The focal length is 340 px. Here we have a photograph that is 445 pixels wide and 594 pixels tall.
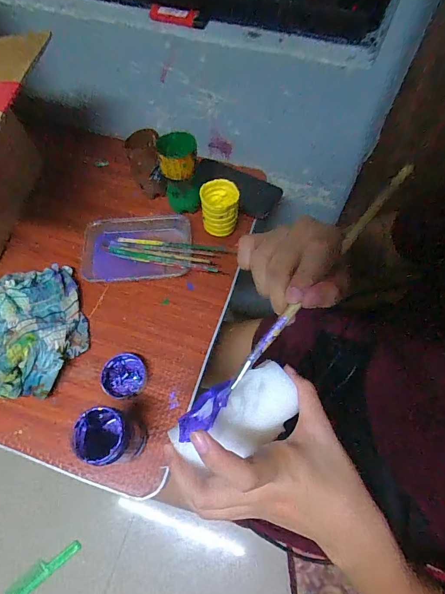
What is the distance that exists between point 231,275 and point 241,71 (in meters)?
0.283

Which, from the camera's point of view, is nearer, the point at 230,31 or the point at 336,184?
the point at 230,31

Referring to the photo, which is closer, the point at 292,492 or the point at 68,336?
the point at 292,492

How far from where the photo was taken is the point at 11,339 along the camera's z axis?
0.435 metres

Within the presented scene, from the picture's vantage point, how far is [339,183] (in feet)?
1.934

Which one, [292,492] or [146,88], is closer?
[292,492]

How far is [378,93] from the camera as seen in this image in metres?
0.459

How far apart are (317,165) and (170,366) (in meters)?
0.411

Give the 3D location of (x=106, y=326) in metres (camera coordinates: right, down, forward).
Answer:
(-0.169, 0.044, 0.492)

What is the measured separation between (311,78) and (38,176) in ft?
1.491

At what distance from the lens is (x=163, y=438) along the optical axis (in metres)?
0.426

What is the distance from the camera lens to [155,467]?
413mm

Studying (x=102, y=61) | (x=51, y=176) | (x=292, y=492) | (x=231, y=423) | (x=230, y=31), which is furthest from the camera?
(x=51, y=176)

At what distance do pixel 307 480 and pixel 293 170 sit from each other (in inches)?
20.14

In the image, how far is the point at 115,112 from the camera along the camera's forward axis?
583 millimetres

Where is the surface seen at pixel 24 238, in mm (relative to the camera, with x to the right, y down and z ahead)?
(-326, -95, 555)

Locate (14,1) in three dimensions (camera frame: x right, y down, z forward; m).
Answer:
(-0.293, -0.415, 0.477)

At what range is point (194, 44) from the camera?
0.454m

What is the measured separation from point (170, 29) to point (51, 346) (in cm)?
44.3

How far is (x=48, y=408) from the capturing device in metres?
0.440

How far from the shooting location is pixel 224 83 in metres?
0.493

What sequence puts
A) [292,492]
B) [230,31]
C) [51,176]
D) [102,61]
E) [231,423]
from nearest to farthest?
[292,492], [231,423], [230,31], [102,61], [51,176]

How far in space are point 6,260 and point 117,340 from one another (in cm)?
22.8
